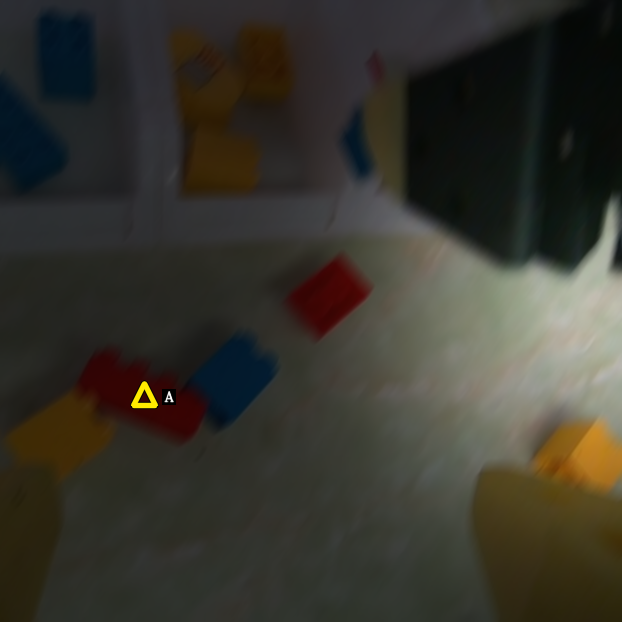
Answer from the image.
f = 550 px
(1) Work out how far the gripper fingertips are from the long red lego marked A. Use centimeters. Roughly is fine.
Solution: 19
